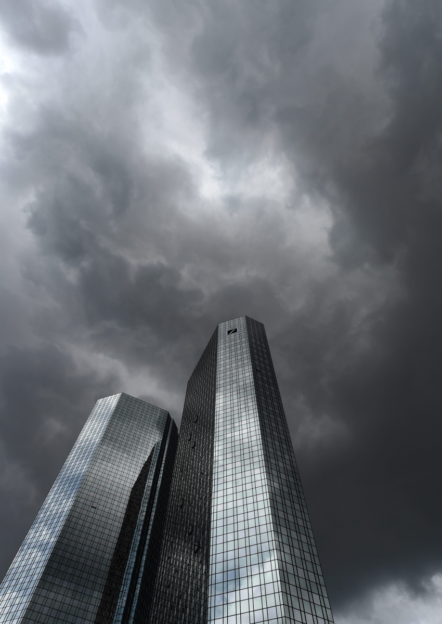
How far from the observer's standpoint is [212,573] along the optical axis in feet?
252

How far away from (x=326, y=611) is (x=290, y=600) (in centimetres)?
823

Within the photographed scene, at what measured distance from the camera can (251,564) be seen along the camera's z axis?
2906 inches

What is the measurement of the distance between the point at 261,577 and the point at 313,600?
33.1 ft

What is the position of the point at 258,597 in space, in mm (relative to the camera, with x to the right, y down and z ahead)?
(6779, 52004, 68250)

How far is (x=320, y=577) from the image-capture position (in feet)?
245

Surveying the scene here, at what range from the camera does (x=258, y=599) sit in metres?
68.0

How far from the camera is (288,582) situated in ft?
228

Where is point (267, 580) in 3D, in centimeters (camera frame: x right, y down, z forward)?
(860, 5018, 6994)

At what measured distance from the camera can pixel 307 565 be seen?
74875 millimetres

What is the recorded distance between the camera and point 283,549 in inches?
2936

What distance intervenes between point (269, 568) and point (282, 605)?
21.8ft

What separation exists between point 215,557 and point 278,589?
16.7m

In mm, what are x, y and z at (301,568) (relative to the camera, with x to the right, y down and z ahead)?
(15788, 50431, 73562)

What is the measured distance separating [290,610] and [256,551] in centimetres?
1192

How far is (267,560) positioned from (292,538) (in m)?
8.27

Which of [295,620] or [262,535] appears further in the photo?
[262,535]

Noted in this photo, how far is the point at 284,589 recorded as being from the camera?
6781 cm

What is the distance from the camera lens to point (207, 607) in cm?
7356
